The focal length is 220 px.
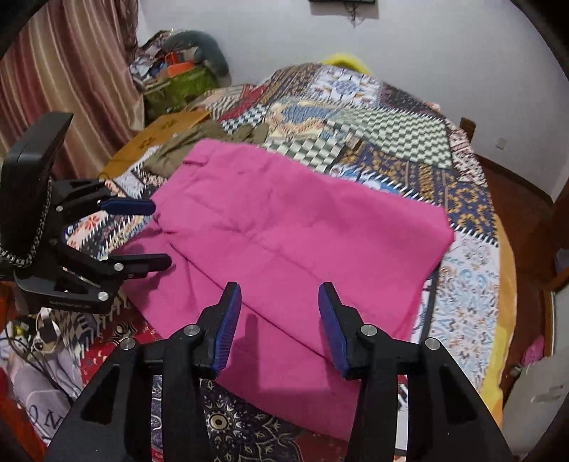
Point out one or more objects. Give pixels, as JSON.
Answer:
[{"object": "curtain", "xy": [71, 71]}]

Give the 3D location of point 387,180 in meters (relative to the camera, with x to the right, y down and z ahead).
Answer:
(0.157, -0.078, 0.282)

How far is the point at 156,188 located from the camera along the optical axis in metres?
0.384

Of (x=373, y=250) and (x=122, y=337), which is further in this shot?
(x=373, y=250)

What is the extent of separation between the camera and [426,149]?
34.3 cm

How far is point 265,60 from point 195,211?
1.587m

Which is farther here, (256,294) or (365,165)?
(365,165)

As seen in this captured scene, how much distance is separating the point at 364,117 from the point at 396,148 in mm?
132

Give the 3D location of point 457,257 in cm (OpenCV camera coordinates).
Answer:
(22.0, 2.8, 20.3)

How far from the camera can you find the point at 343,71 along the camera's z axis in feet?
1.859

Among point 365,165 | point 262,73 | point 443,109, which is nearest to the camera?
point 365,165

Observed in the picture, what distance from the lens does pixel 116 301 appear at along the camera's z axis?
158mm

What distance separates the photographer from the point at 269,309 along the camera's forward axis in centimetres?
15.2

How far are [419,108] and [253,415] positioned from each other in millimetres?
666

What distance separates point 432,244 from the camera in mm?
188

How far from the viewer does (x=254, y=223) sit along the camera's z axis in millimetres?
205

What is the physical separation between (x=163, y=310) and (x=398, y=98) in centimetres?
68.6

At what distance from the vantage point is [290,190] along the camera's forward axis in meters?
0.218
